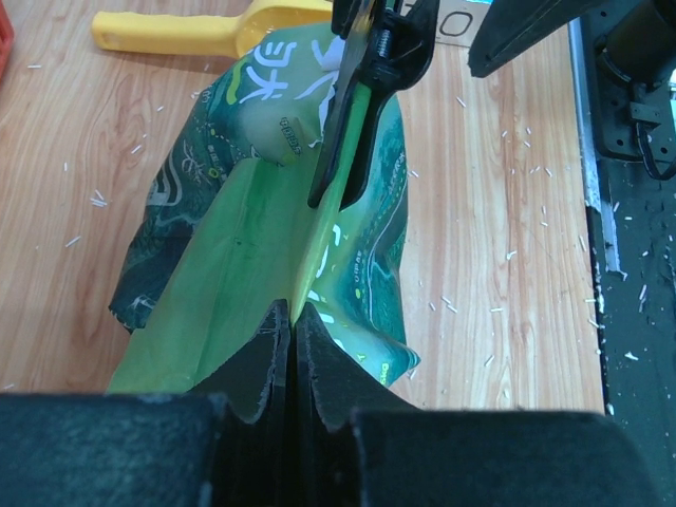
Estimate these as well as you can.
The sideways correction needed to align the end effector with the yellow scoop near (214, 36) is six centimetres left.
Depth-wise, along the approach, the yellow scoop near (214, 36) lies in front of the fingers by twenty-six centimetres.
